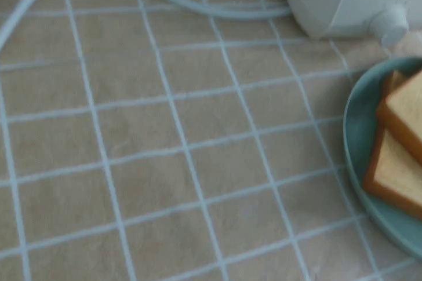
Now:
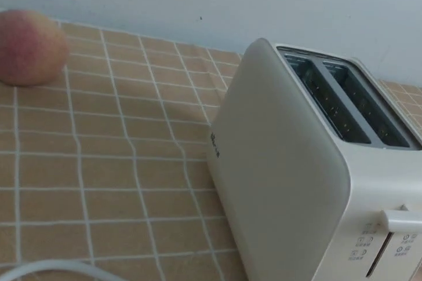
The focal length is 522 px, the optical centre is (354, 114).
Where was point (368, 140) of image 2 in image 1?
out of view
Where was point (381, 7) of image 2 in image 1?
out of view
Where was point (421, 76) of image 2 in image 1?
out of view
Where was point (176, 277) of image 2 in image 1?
out of view
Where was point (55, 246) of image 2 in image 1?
out of view
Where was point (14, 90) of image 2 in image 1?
out of view
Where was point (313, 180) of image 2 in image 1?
out of view
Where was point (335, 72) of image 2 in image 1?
out of view
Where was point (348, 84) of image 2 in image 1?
out of view
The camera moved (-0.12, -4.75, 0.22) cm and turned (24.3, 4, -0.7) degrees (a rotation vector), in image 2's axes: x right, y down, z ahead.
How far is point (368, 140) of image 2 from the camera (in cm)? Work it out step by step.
In image 1: out of view, so can't triangulate
Depth by eye: about 38.0 cm
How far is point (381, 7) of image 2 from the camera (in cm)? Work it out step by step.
In image 1: out of view, so can't triangulate
Depth by eye: about 90.0 cm
